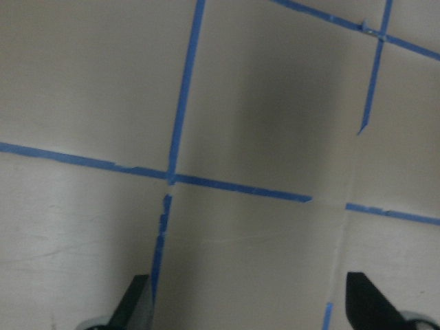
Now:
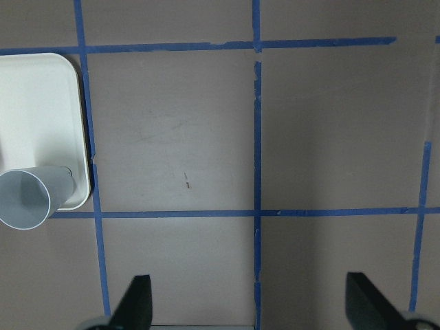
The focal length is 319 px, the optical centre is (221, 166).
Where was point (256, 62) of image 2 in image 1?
[166, 195]
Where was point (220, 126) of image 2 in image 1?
[108, 260]
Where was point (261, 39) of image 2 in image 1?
[176, 172]
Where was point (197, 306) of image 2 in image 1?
out of view
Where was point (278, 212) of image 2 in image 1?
out of view
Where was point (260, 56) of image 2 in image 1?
[172, 189]
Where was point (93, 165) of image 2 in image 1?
out of view
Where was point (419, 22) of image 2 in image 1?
[334, 186]
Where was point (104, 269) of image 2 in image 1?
out of view
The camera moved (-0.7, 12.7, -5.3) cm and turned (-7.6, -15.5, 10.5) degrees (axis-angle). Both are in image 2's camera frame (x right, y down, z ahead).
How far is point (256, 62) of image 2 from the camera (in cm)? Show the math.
Same point in image 1: (166, 195)
Lens distortion: small
With the camera's turn undone = (166, 195) rotated by (7.6, 15.5, -10.5) degrees = (255, 154)
Shift in y = 154 - 62 = 92 px
Pixels from centre = 154 - 166 = -12 px
Depth = (focal length * move down - pixels from centre * move ahead) / shift = (319 * 12.7 - (-12) * (-5.3)) / 92 = (4051.3 - 63.6) / 92 = 3987.7 / 92 = 43.3 cm
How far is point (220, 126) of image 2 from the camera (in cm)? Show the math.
Same point in image 1: (108, 260)
Lens distortion: small
With the camera's turn undone = (108, 260) rotated by (7.6, 15.5, -10.5) degrees = (214, 222)
Shift in y = 222 - 126 = 96 px
Pixels from centre = 222 - 166 = 56 px
Depth = (focal length * move down - pixels from centre * move ahead) / shift = (319 * 12.7 - 56 * (-5.3)) / 96 = (4051.3 - (-296.8)) / 96 = 4348.1 / 96 = 45.3 cm
